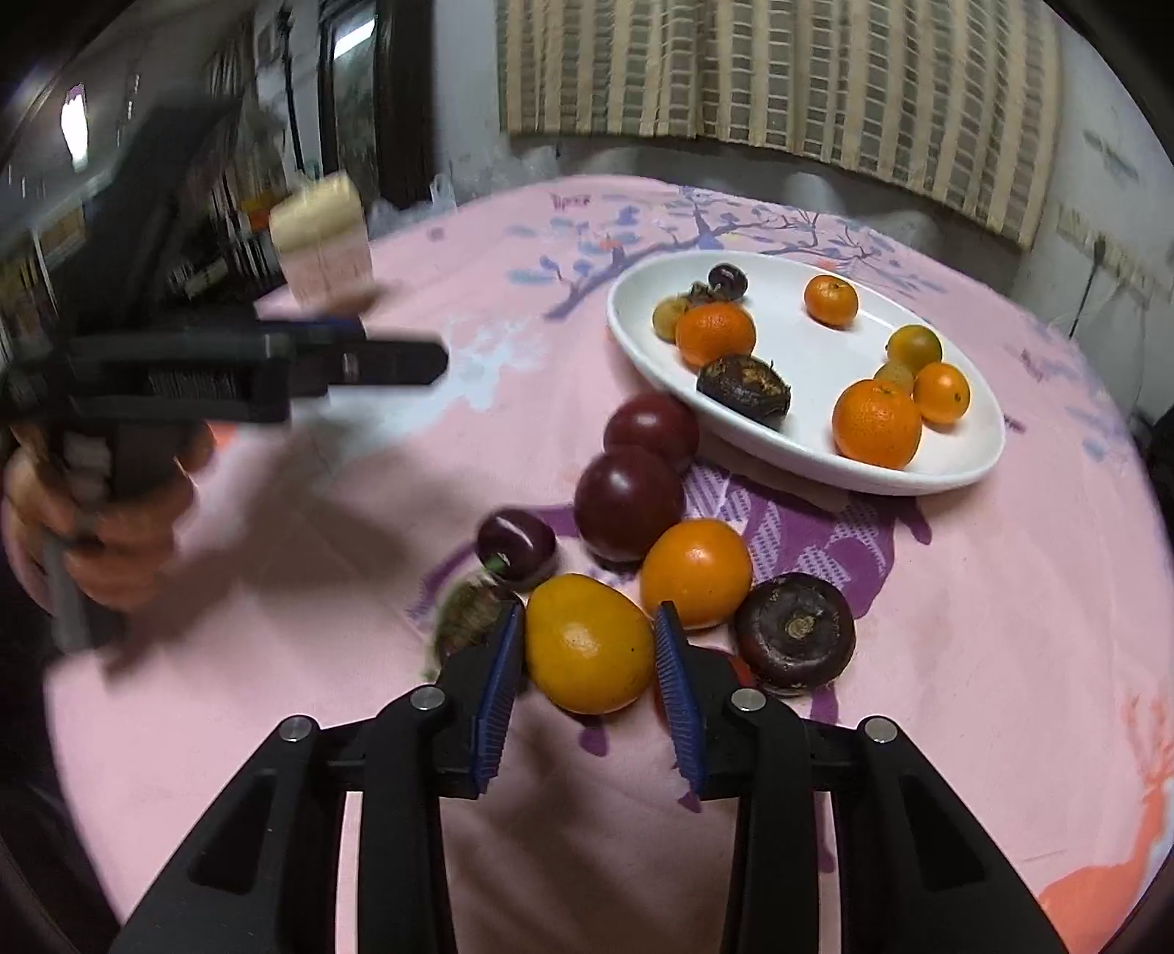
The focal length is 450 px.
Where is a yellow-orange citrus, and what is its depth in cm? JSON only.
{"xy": [587, 642], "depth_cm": 11.4}
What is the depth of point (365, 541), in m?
0.174
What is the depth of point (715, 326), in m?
0.212
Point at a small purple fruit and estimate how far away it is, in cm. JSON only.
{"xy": [516, 547], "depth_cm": 15.0}
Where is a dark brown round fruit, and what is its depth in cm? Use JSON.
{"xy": [796, 631], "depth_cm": 12.8}
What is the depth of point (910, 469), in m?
0.188
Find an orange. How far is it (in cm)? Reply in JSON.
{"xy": [695, 572], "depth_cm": 13.2}
